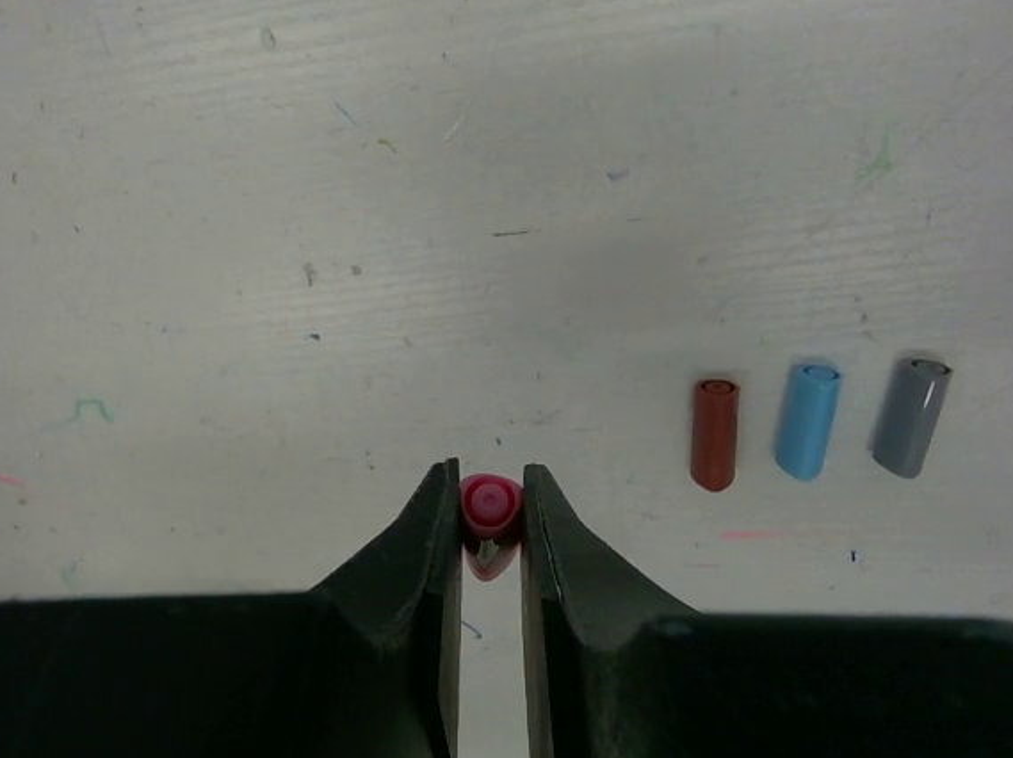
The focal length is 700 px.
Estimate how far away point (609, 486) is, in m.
0.22
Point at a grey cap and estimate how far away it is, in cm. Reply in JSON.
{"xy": [917, 390], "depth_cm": 18.0}
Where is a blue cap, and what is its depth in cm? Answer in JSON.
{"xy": [814, 385], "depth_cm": 18.5}
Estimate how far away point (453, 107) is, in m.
0.18
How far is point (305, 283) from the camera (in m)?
0.21
